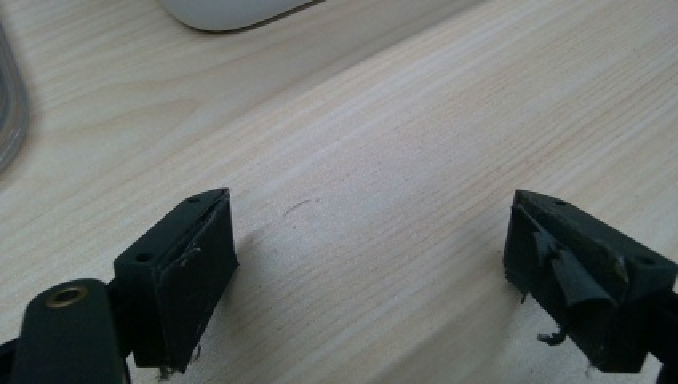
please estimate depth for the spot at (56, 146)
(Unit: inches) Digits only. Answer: 4.7
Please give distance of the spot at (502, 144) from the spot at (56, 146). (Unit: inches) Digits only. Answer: 6.1
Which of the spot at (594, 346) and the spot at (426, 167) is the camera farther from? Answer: spot at (426, 167)
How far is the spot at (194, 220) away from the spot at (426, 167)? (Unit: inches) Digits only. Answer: 2.9
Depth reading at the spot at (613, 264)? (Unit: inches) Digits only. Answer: 2.4
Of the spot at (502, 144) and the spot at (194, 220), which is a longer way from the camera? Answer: spot at (502, 144)
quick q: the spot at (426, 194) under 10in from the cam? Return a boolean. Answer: true
